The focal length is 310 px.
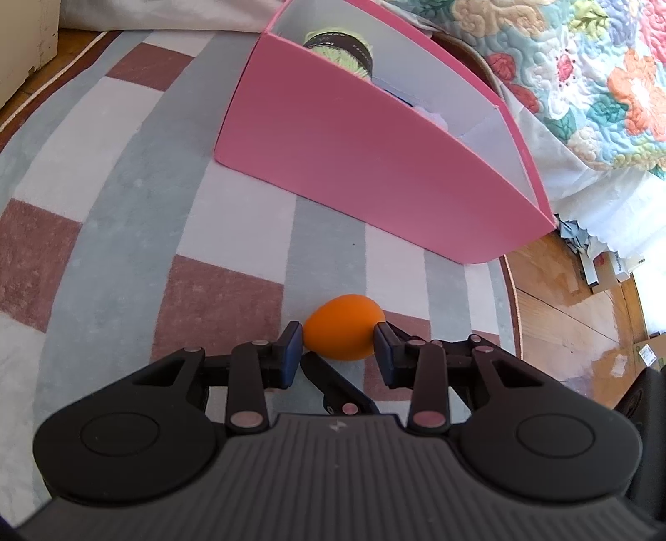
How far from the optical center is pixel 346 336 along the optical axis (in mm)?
154

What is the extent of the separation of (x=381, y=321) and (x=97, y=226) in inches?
6.76

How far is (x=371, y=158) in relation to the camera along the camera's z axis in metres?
0.19

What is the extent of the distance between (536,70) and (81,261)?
1.576 feet

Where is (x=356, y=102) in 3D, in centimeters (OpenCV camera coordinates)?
(1.1, -8.3, 15.3)

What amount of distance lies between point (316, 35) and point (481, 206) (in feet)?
0.73

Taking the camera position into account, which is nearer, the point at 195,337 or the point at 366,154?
the point at 195,337

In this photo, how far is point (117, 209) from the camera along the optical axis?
152 mm

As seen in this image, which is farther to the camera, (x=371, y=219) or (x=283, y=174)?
(x=371, y=219)

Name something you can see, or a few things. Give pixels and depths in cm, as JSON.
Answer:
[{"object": "checked rug", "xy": [124, 199], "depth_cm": 15.7}, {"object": "pink box", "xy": [374, 166], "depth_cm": 19.7}]

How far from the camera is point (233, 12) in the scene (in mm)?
241

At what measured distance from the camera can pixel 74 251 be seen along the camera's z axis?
12.8cm

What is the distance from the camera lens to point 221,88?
0.767 ft

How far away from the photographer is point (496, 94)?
0.32 meters

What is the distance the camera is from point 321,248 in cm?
22.2

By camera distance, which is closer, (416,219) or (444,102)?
(416,219)

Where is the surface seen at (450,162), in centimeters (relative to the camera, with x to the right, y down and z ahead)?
(7.4, -6.1, 18.5)

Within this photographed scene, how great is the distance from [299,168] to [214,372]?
151 mm
